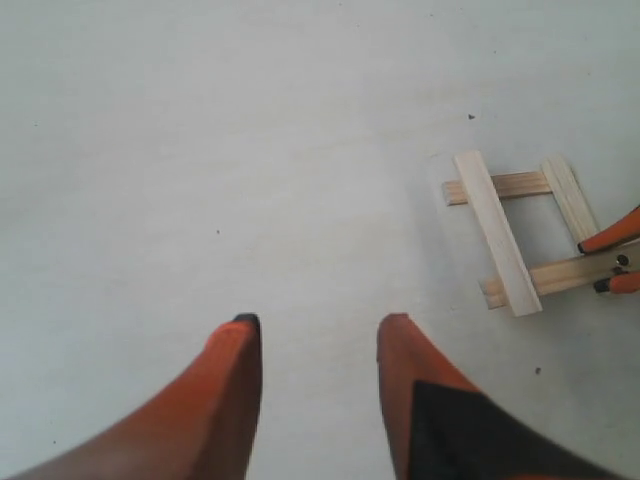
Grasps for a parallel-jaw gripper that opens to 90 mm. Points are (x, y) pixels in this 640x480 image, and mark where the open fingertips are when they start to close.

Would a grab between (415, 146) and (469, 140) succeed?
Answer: No

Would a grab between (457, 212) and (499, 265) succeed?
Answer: No

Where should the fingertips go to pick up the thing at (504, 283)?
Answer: [[437, 236], [520, 245]]

